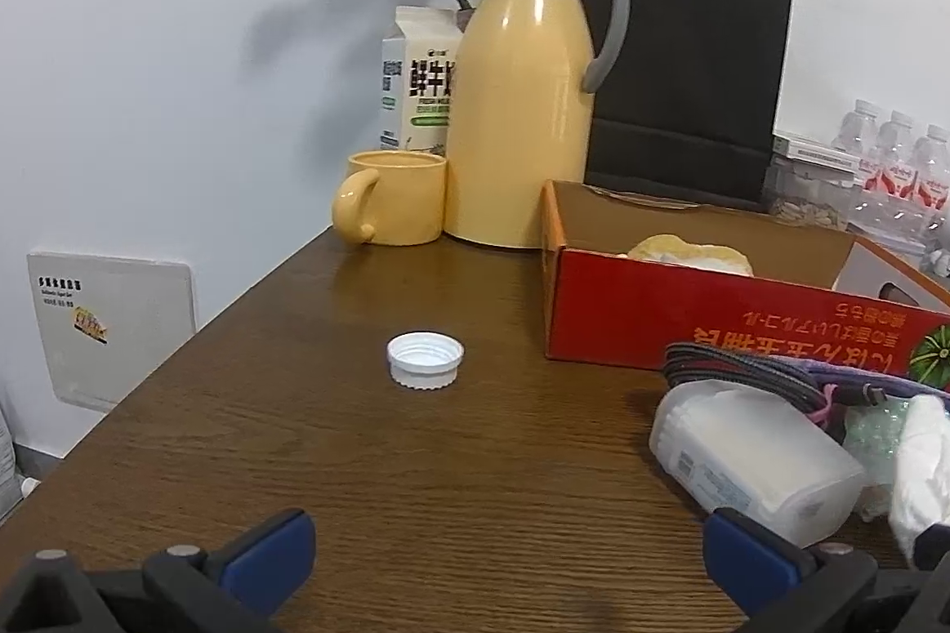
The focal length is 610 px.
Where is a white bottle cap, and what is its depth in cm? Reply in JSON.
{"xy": [424, 359], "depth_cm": 32.5}
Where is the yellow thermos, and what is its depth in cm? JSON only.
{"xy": [526, 103], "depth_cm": 51.0}
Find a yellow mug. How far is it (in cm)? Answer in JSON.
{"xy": [395, 197], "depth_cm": 52.7}
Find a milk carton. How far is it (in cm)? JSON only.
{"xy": [416, 78], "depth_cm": 57.9}
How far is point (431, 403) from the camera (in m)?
0.317
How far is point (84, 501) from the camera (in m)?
0.212
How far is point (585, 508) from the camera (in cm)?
25.3
